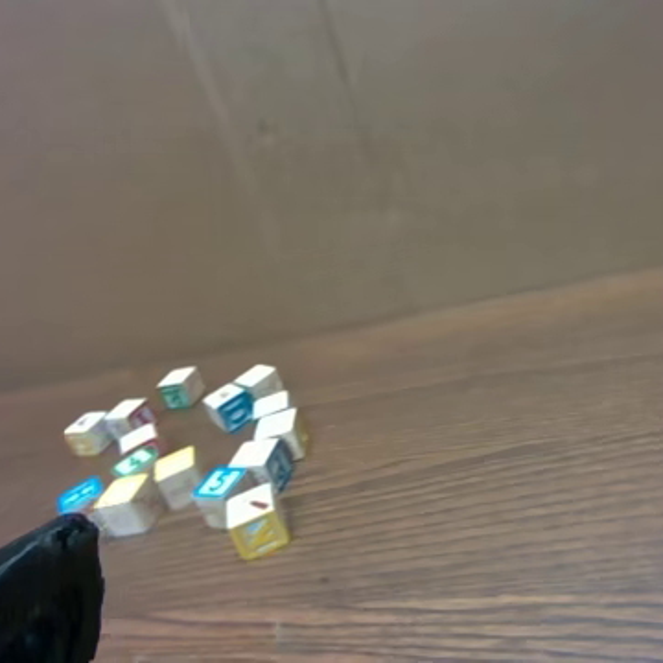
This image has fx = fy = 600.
Prompt: If sunlight bounced off a mirror at the numbered block near (129,507) and landed on the cube near (260,535), which way in the frame would the reflected light travel, right or left?
Response: right

Prompt: Seen from behind a backlit sign showing this photo, does the numbered block near (129,507) appear to the left or right of the cube near (260,535)?
Response: right

